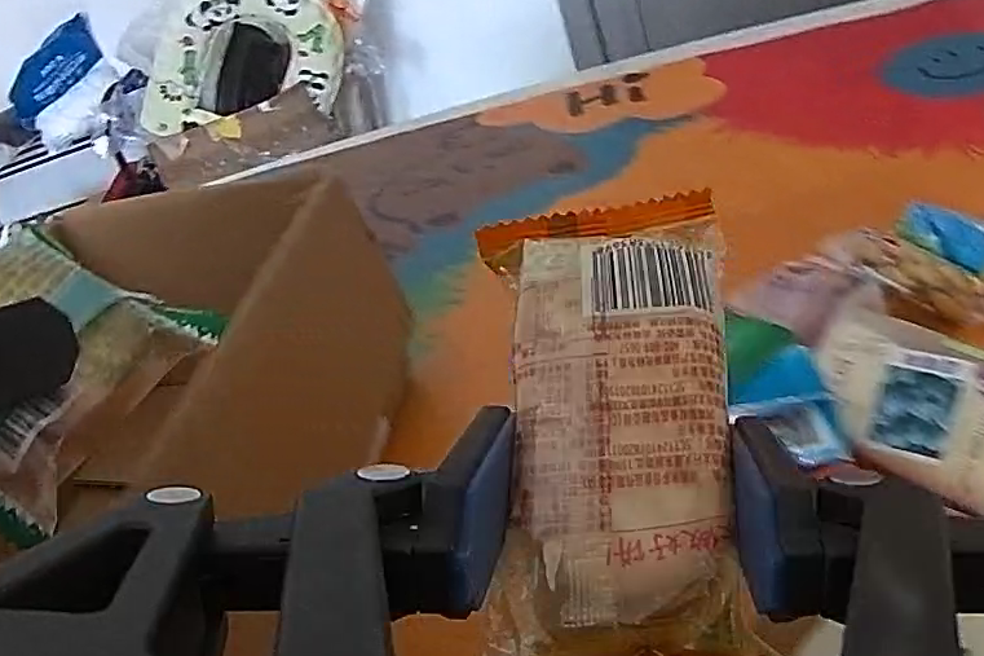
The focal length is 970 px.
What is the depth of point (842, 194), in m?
0.442
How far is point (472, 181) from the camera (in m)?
0.554
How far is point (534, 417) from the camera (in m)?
0.126
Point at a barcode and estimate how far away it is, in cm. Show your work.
Location: (623, 274)
Edges: (584, 279), (713, 276)
Apparent size = √((713 - 584)² + (279 - 276)²) = 129 px
Physical size ≈ 1.8 cm
Distance = focal length × physical size / apparent size = 970 × 1.8 / 129 = 13.5 cm
